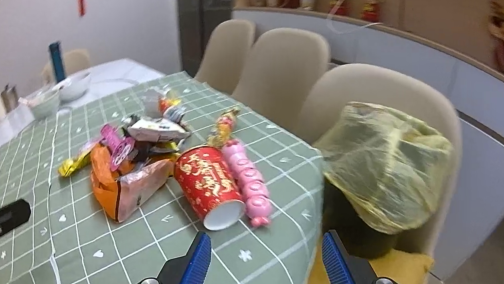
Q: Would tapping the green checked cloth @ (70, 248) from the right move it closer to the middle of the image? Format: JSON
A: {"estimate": "no"}
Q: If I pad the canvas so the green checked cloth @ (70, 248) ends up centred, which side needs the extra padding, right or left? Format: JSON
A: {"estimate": "left"}
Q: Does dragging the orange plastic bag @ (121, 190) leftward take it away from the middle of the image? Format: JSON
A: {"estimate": "yes"}
